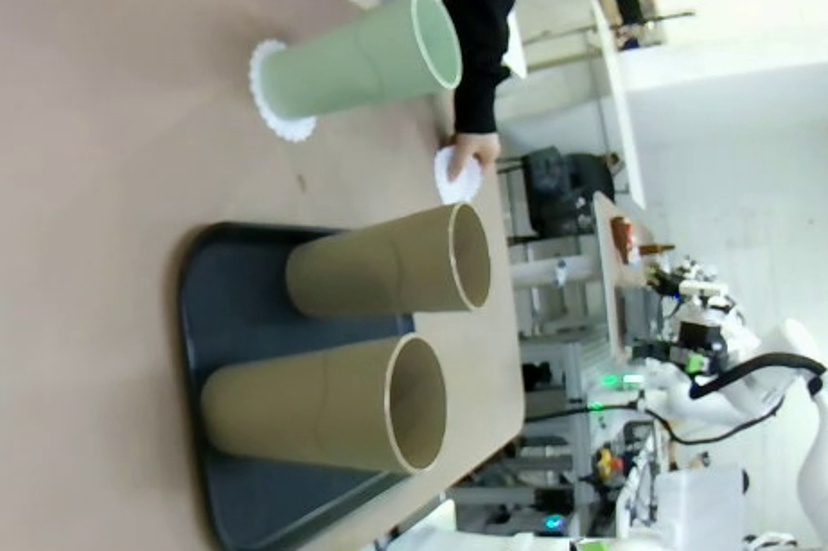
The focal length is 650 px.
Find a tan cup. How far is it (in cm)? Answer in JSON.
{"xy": [361, 406], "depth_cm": 36.5}
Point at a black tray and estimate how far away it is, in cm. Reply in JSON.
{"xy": [270, 507], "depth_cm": 50.5}
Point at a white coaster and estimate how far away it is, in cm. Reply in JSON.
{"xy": [293, 130], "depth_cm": 57.9}
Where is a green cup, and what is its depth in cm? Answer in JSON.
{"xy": [397, 52], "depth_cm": 46.9}
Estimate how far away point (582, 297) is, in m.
2.494
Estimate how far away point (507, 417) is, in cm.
100.5
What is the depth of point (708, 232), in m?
4.199
